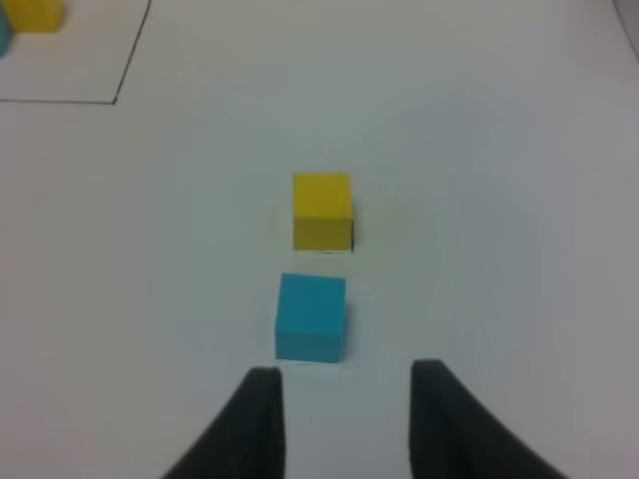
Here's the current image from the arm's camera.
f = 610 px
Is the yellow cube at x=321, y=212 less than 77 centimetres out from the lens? Yes
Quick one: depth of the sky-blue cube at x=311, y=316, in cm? Somewhere near 36.6 centimetres.
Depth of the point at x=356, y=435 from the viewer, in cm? The depth is 35.6 centimetres.
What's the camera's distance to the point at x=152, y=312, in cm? Somewhere near 39.9 centimetres.
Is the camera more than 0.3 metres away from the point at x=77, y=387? Yes
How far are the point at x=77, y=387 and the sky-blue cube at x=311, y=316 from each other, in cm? Around 14.4 centimetres.
